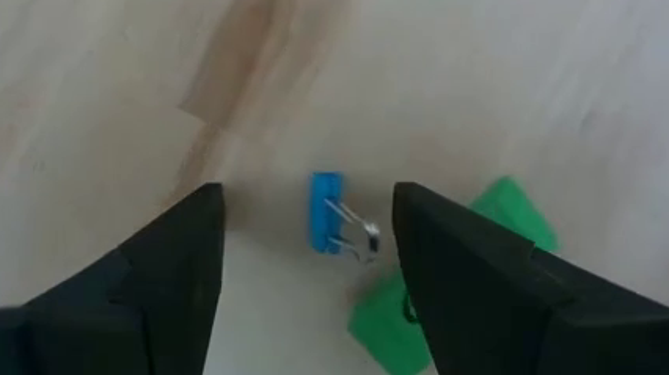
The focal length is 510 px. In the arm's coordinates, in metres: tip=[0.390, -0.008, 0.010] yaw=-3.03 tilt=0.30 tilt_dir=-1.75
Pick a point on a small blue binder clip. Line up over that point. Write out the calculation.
Small blue binder clip: at (325, 214)
Going straight down, the gripper lands at: (310, 202)
Error right in the picture ≈ 0.003 m
Error up in the picture ≈ -0.001 m
Picture right, in the arm's axes = (cos(yaw), sin(yaw)) = (cos(-3.03), sin(-3.03)) = (-0.994, -0.111)
Picture up, in the arm's axes = (-sin(yaw), cos(yaw)) = (0.111, -0.994)
Move = error right × picture right + error up × picture up = 0.003 × (-0.994, -0.111) + (-0.001) × (0.111, -0.994) = (-0.003, 0.001) m
Target = tip + move = (0.390, -0.008) + (-0.003, 0.001) = (0.387, -0.007) m
Length of the move = √((-0.003)² + 0.001²) = 0.003 m
Lined up before moving (within 0.02 m)? 0.003 < 0.02, so yes
